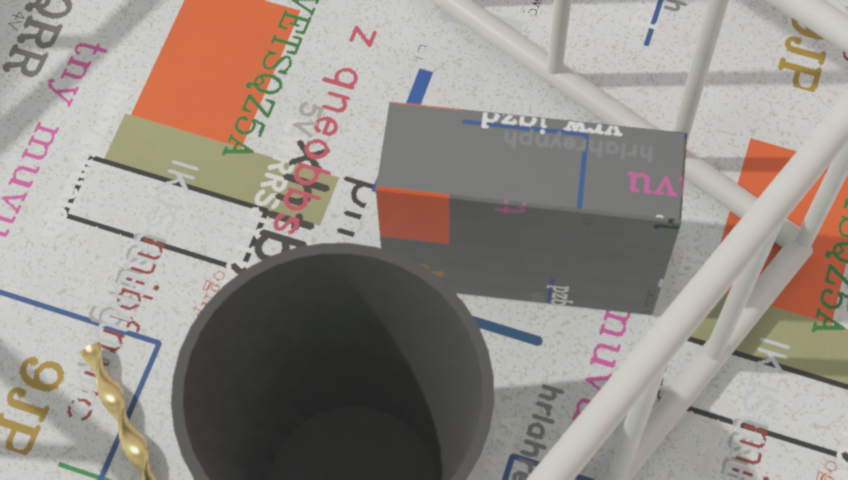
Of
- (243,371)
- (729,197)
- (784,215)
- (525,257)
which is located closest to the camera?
(784,215)

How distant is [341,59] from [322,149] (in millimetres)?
35

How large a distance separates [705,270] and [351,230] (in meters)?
0.166

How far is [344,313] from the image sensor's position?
43.9cm

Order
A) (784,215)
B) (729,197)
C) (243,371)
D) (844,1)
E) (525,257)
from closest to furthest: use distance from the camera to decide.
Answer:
(784,215)
(243,371)
(525,257)
(729,197)
(844,1)

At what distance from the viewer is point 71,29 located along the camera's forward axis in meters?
0.550

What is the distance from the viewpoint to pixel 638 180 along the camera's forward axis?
1.459ft

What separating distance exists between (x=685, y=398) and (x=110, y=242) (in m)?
0.189

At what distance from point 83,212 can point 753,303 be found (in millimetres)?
216

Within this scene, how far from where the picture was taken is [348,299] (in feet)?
1.420

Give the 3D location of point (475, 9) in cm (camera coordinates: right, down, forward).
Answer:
(1.7, -7.8, 54.0)

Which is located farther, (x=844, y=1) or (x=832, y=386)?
(x=844, y=1)

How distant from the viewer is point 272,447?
47.7 centimetres

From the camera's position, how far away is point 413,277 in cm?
41.1

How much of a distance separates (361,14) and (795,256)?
0.553 feet

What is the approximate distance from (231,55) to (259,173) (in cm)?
4.6

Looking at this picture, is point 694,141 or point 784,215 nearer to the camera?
point 784,215

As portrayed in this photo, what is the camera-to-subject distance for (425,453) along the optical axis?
48.2 centimetres

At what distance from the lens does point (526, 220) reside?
0.451 metres

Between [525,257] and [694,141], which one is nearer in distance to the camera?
[525,257]

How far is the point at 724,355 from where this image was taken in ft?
1.605

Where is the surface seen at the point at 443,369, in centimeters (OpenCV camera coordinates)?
(0.5, 3.5, 43.5)

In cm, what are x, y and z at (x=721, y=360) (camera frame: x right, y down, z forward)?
(9.1, 3.7, 48.9)
